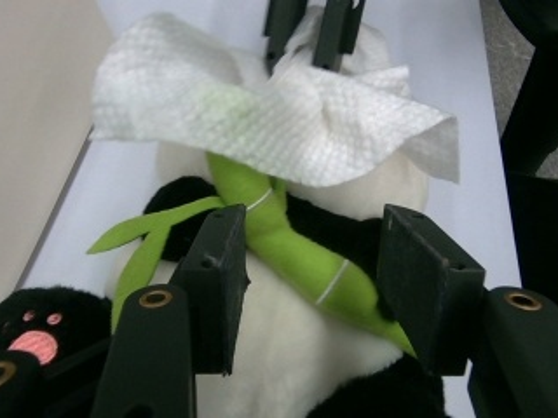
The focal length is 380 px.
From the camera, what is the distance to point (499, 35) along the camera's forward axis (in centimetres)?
117.0

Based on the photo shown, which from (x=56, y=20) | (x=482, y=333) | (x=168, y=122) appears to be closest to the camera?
(x=482, y=333)

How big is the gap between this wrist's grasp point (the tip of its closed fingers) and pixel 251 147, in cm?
3.7

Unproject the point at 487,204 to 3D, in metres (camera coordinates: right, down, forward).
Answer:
(0.139, -0.003, 0.251)

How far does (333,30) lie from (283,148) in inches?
2.37

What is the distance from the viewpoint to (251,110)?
12.6 centimetres

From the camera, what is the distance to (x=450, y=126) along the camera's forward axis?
140mm

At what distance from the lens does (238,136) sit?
126 mm

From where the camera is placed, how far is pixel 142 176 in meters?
0.273

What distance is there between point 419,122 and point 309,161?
4.3 centimetres

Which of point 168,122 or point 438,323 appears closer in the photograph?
point 438,323

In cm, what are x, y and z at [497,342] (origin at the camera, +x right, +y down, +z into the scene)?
(3.7, 2.2, 6.3)

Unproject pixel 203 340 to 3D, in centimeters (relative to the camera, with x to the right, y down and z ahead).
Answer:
(-1.5, 2.6, 7.5)

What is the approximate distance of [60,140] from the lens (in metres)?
0.253

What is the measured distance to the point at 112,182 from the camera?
273mm

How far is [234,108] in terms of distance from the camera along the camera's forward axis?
0.410ft

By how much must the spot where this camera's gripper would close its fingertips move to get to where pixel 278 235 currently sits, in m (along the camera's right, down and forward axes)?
(-0.011, 0.002, 0.024)

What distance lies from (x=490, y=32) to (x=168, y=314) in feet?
4.683

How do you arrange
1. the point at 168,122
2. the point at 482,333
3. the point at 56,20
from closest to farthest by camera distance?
1. the point at 482,333
2. the point at 168,122
3. the point at 56,20

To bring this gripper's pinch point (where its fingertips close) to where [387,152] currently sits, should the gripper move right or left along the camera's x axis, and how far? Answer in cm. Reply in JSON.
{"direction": "right", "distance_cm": 2.8}

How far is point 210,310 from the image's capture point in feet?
0.243

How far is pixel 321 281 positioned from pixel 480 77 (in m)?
0.248

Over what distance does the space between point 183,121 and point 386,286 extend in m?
0.081

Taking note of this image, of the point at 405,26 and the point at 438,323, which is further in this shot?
the point at 405,26

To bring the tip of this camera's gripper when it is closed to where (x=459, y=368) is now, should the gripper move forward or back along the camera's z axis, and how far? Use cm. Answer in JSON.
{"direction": "back", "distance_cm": 3.8}

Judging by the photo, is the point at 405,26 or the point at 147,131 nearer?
the point at 147,131

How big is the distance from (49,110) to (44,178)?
0.044 m
